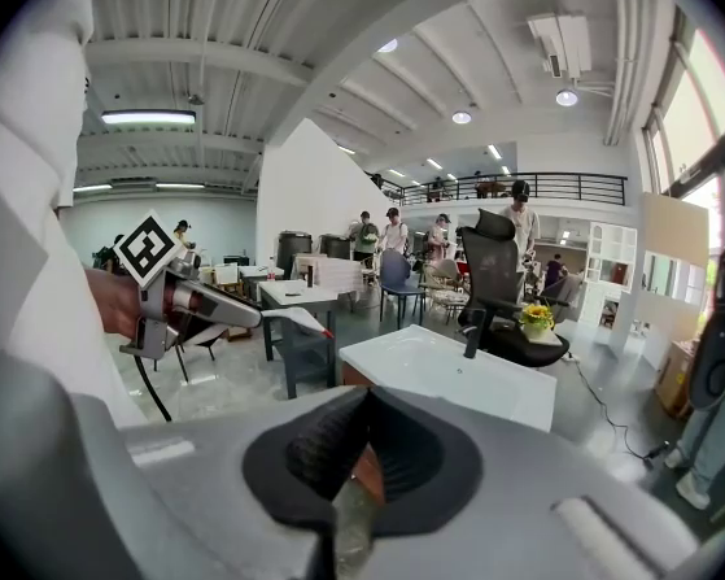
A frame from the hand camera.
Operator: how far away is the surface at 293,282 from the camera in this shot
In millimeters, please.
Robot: 1803 millimeters
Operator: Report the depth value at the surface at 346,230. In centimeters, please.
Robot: 448.6 centimeters
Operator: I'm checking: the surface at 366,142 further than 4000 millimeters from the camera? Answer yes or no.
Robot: yes
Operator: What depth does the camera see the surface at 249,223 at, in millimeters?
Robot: 5247 millimeters
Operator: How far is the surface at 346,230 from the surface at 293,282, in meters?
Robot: 3.007 meters
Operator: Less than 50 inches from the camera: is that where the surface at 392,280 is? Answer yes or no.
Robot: no
